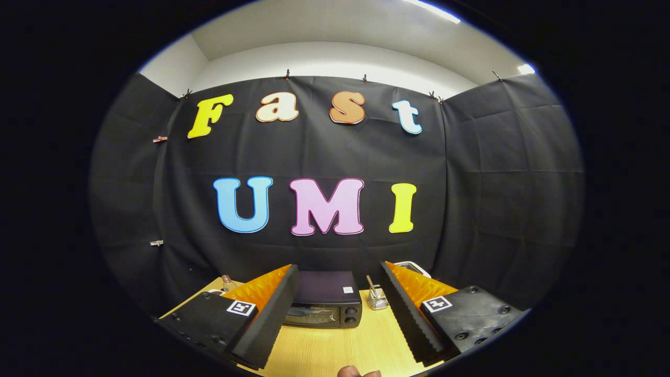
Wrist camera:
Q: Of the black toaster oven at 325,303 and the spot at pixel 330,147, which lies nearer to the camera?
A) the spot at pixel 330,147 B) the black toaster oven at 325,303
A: B
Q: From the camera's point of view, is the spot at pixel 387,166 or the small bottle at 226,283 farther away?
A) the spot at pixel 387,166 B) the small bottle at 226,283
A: A
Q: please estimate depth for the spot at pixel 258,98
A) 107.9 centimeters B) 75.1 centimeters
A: B
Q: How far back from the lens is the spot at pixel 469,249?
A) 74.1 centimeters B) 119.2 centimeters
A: A
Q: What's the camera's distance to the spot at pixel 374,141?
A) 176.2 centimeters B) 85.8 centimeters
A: B
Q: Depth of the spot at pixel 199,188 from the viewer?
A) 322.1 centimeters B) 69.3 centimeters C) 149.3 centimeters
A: B
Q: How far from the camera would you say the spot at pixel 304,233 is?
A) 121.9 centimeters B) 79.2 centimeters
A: B
